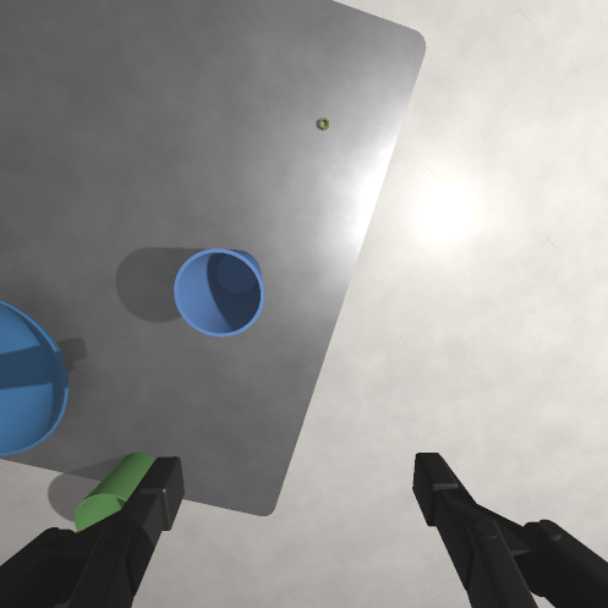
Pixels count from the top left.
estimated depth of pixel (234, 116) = 37 centimetres
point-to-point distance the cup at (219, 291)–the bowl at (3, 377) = 28 centimetres
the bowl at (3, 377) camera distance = 41 centimetres
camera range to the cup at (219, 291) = 38 centimetres
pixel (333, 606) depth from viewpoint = 52 centimetres
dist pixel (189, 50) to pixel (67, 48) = 11 centimetres
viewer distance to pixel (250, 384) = 43 centimetres
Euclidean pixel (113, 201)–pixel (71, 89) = 11 centimetres
